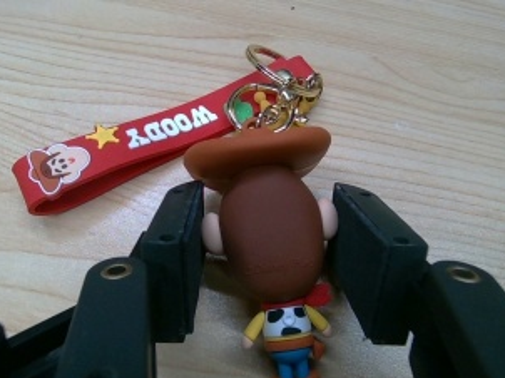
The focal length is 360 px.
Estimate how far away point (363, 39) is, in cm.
15.8
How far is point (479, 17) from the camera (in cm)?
16.7
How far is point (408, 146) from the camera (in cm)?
13.1
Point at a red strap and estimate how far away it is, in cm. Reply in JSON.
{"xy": [66, 173], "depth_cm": 10.8}
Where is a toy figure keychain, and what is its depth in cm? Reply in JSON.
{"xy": [270, 229], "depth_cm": 7.9}
